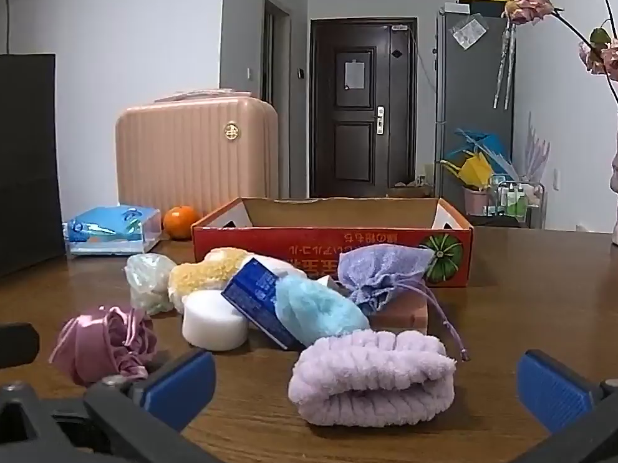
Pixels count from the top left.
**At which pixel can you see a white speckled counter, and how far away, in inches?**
not visible

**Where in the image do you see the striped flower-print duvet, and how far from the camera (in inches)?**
no striped flower-print duvet visible

**Find a lilac towel roll and give the pixel.**
373,380

**Find the red box. Give the pixel, then the depth in inches.**
333,240, 20 in

